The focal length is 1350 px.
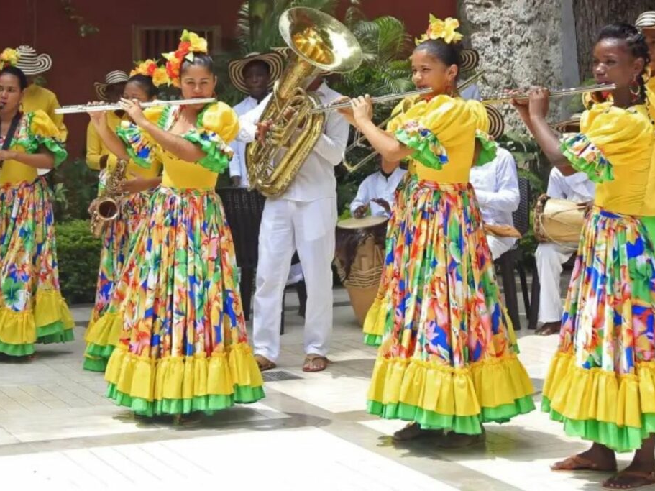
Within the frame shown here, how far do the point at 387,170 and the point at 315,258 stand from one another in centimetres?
190

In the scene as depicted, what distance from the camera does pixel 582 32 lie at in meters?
14.1

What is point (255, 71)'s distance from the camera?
10.3 meters

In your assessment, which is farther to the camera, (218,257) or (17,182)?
(17,182)

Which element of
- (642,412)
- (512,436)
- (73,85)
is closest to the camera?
(642,412)

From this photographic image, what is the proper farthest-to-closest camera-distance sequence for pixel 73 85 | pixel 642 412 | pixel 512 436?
1. pixel 73 85
2. pixel 512 436
3. pixel 642 412

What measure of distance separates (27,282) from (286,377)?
2043 millimetres

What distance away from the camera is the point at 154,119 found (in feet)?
25.4

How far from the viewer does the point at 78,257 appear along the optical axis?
12.6 metres

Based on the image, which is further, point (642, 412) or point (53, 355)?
point (53, 355)

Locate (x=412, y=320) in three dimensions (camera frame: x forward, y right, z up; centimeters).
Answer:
(682, 43, -38)

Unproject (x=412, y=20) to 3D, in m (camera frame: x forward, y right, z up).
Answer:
(16.54, 1.04, 2.75)

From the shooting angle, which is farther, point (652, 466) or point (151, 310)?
point (151, 310)

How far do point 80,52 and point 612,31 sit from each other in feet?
32.5

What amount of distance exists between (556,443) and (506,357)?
0.53 metres

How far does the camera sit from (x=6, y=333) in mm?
9524

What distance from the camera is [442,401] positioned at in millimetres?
6662

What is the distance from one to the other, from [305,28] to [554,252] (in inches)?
122

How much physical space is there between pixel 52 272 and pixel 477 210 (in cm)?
397

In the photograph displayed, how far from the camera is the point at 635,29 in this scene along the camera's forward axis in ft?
20.4

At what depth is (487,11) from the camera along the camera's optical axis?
1600 cm

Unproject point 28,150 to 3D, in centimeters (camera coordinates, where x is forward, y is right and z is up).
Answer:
(950, -210, 66)

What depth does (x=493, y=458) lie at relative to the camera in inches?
265
